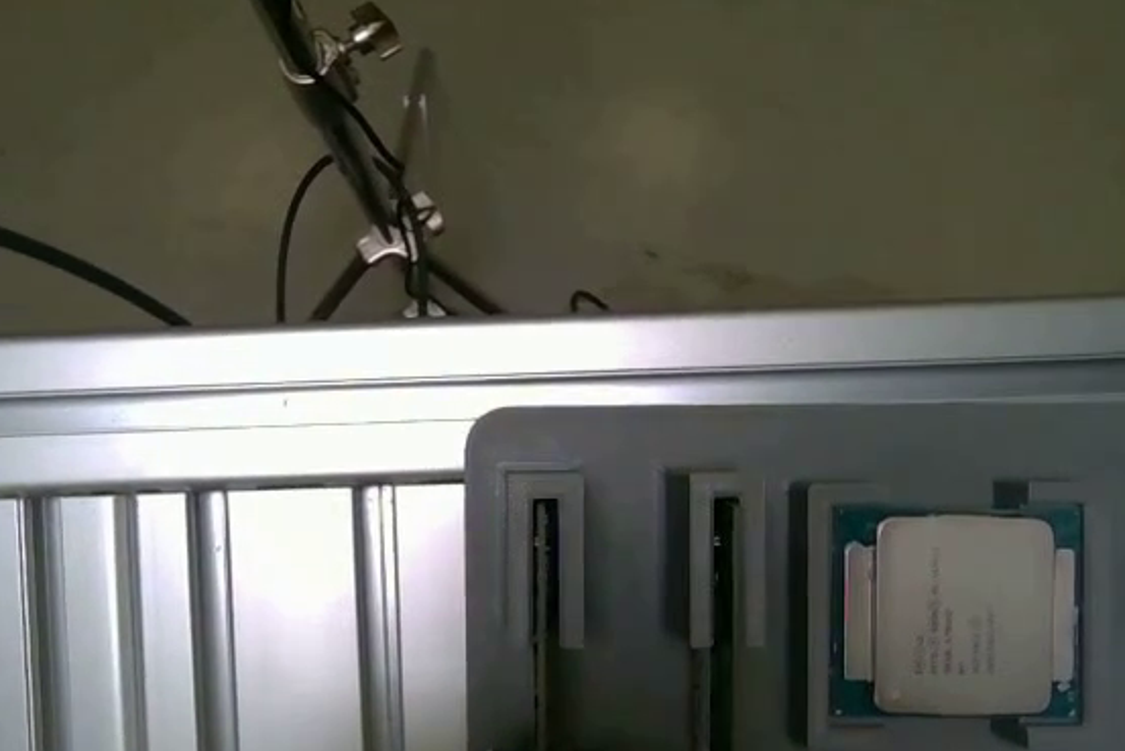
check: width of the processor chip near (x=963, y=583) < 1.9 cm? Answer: no
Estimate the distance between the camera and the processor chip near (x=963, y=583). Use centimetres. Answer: roughly 16.7 cm
